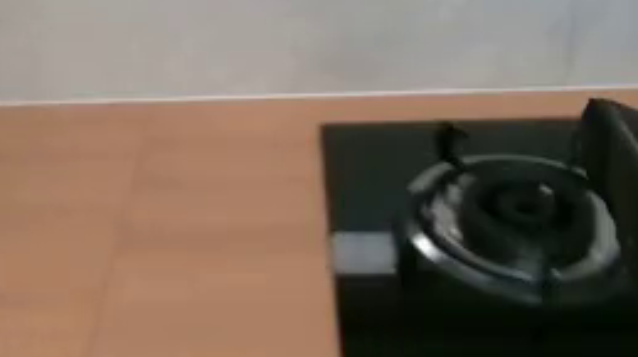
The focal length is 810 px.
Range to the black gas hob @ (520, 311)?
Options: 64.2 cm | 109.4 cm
64.2 cm
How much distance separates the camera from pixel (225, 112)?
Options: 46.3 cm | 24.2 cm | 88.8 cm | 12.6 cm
88.8 cm
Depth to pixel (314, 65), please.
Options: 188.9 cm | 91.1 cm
91.1 cm
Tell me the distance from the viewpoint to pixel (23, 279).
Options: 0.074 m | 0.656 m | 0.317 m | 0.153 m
0.656 m
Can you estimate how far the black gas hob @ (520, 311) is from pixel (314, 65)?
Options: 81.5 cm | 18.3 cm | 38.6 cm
38.6 cm
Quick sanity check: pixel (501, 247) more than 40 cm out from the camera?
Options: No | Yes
Yes
